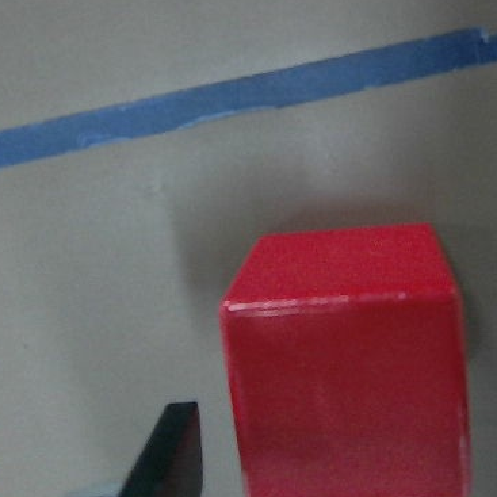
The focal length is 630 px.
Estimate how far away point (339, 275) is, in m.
0.139
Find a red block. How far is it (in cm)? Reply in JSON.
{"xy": [344, 318], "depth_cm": 12.6}
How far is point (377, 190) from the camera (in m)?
0.171
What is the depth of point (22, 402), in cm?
19.0
